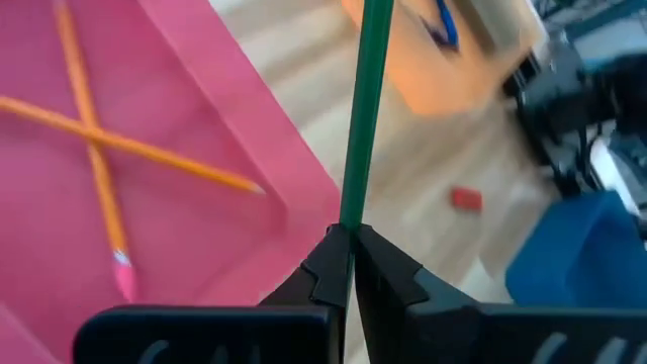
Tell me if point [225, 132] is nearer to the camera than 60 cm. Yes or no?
Yes
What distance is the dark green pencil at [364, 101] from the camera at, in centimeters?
Roughly 8.7 cm.
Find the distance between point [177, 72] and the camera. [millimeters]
242 mm from the camera.
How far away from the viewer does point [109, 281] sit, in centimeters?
Its depth is about 20.3 cm.
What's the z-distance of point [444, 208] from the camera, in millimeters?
Around 351 mm.
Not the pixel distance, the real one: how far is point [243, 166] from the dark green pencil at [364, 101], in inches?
The distance is about 7.2 in.
